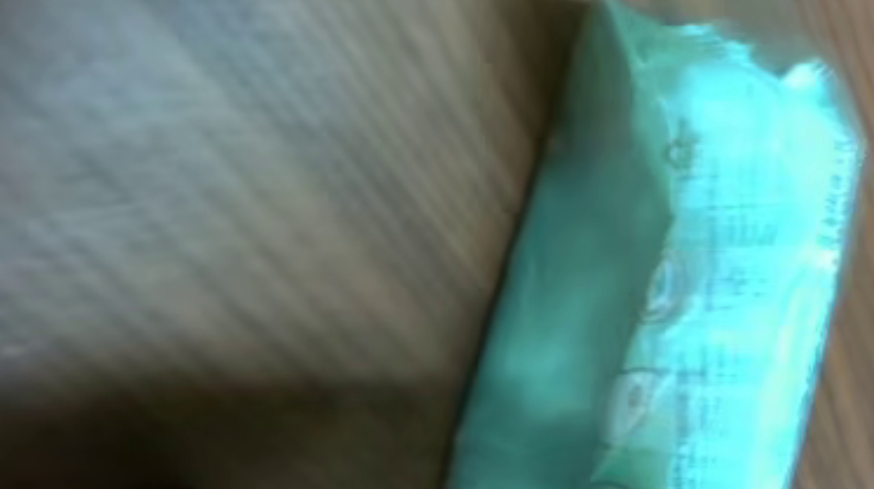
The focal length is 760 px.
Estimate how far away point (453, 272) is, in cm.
11.7
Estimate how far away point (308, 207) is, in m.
0.100
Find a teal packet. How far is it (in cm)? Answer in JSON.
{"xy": [636, 408], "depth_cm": 11.0}
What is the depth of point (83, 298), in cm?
8.5
